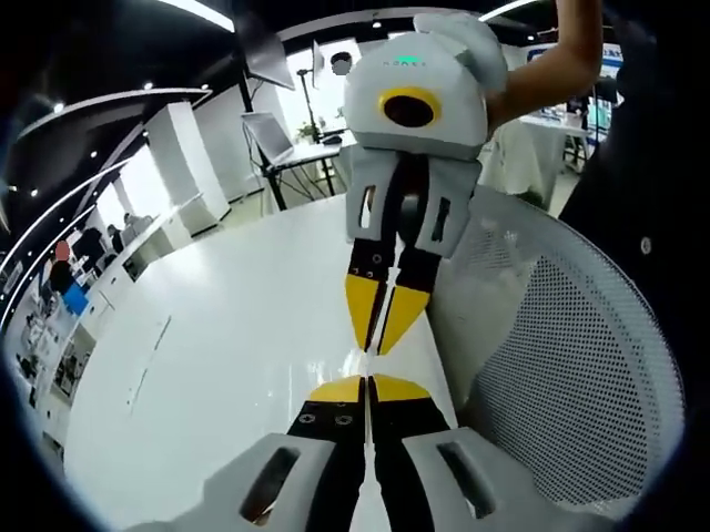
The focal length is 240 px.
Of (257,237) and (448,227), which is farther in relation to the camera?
(257,237)

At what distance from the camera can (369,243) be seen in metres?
0.14

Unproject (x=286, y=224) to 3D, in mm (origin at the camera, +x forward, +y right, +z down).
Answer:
(545, -180, -102)

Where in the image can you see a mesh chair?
(577, 367)

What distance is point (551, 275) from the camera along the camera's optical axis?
14.2 centimetres

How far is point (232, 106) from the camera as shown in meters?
3.25

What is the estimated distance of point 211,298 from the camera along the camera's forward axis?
407 millimetres

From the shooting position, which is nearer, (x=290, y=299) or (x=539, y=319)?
(x=539, y=319)

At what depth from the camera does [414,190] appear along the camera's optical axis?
13.1cm

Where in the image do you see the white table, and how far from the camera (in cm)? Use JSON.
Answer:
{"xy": [222, 367], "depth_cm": 28.0}

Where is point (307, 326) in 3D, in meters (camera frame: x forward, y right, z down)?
(0.305, -0.072, 0.081)

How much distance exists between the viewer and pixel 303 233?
491mm

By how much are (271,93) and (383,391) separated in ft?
15.51

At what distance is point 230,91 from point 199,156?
1.44 m

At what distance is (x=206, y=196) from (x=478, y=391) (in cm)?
482.9

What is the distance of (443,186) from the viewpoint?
0.386 ft

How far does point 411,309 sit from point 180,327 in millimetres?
472

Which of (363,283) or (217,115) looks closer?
(363,283)

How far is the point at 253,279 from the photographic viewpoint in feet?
1.36
